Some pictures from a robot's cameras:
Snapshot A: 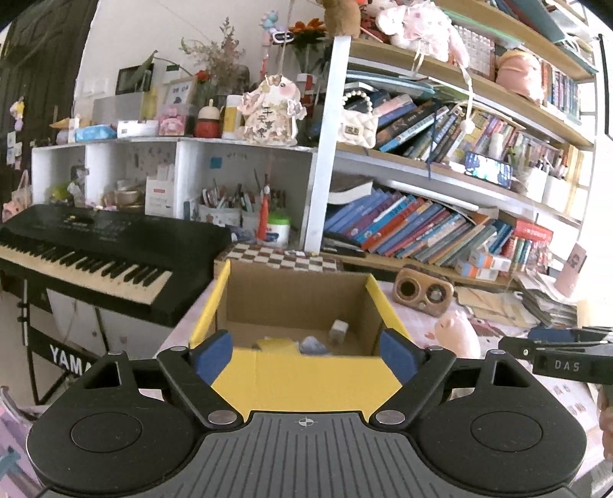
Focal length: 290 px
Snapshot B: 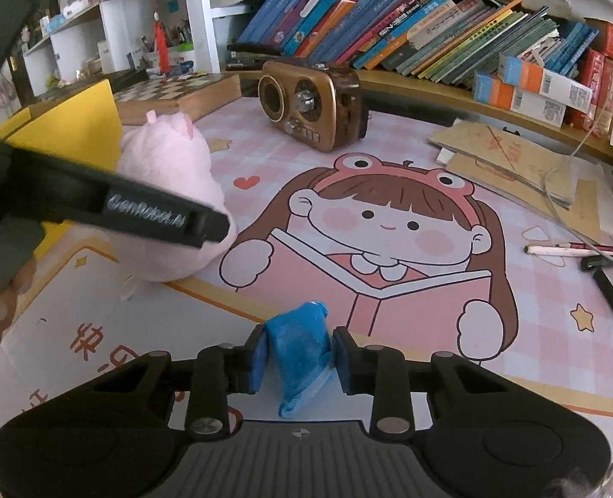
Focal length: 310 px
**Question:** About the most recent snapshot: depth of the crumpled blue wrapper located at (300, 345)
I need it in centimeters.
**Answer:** 12.5 centimeters

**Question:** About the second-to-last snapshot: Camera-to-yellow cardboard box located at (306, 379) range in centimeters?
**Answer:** 26.6 centimeters

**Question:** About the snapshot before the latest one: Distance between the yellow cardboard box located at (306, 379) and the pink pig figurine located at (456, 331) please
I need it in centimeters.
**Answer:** 27.0 centimeters

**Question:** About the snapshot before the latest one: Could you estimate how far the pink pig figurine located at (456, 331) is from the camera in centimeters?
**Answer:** 39.9 centimeters

